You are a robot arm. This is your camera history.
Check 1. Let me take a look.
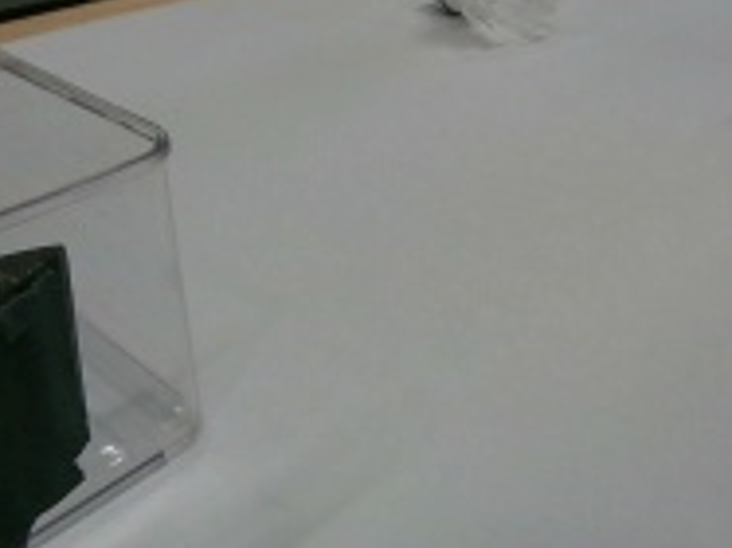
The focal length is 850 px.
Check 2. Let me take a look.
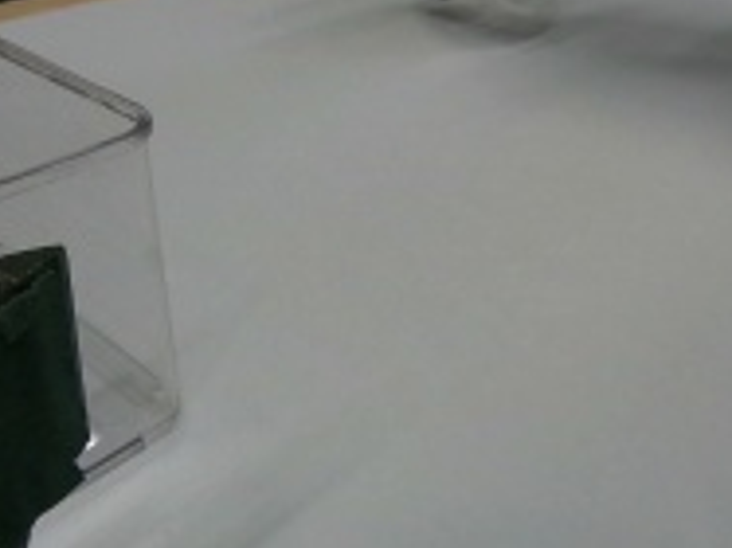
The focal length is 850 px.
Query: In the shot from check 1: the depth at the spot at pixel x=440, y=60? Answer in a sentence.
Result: That's 433 mm.
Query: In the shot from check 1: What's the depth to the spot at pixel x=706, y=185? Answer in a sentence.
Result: Its depth is about 323 mm.
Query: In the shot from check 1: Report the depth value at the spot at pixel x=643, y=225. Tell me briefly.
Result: Roughly 297 mm from the viewpoint.
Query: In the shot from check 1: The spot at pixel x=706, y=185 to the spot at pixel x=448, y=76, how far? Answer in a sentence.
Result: That's roughly 143 mm.
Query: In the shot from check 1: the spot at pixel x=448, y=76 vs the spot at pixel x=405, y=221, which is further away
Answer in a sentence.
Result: That's the spot at pixel x=448, y=76.
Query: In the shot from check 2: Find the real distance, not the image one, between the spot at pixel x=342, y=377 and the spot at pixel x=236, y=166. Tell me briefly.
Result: About 124 mm, straight-line.
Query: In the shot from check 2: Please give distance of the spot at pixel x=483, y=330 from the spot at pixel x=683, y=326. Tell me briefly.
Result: Close to 60 mm.
